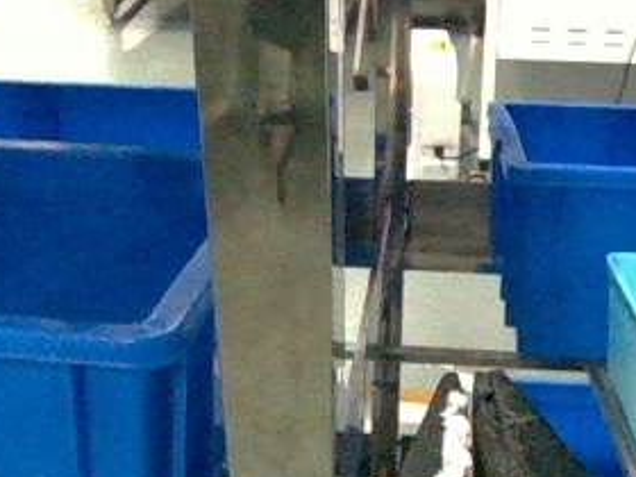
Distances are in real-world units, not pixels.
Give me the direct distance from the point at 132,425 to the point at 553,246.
about 430 millimetres
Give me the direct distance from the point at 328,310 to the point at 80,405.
about 188 millimetres
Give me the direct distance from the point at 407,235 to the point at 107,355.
about 720 millimetres
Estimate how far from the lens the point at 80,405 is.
about 425 millimetres
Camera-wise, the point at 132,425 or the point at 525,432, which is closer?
the point at 525,432
